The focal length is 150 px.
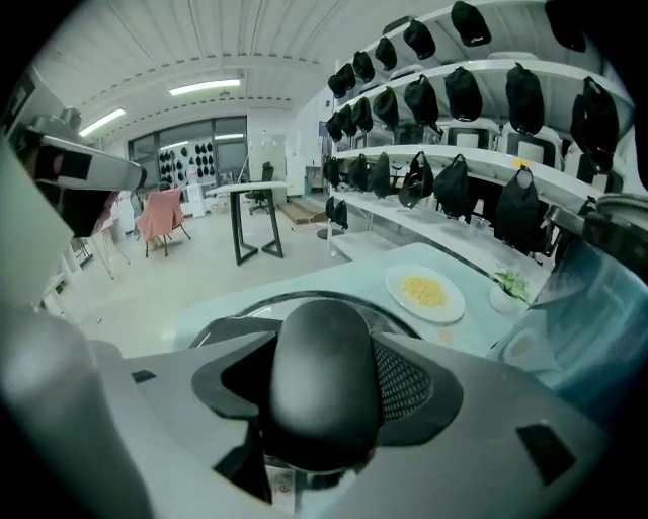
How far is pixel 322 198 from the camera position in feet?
12.524

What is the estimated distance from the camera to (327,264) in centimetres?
154.8

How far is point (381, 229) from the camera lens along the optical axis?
69.99 inches

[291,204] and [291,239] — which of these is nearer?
[291,239]

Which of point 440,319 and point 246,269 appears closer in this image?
point 440,319

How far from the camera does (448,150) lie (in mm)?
459

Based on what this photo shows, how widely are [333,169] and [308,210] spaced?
169.8 cm

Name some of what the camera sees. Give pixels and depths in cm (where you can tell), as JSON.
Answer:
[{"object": "pale tabletop", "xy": [333, 280], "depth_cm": 27.7}, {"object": "small label", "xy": [275, 485]}]

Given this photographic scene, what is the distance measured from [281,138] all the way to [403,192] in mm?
3807

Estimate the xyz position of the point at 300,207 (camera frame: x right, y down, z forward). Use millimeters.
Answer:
(-473, -1111, 3225)

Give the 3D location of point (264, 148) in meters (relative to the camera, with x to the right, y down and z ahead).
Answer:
(-1.371, -2.637, 3.089)

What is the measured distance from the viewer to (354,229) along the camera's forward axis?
205.5cm

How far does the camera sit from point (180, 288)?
44.33 inches

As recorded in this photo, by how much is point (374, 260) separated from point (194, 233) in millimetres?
3090

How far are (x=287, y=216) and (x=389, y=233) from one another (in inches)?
80.93

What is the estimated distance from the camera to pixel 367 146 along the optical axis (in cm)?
103.3

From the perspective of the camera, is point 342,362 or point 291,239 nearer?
point 342,362

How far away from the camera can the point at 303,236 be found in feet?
7.026
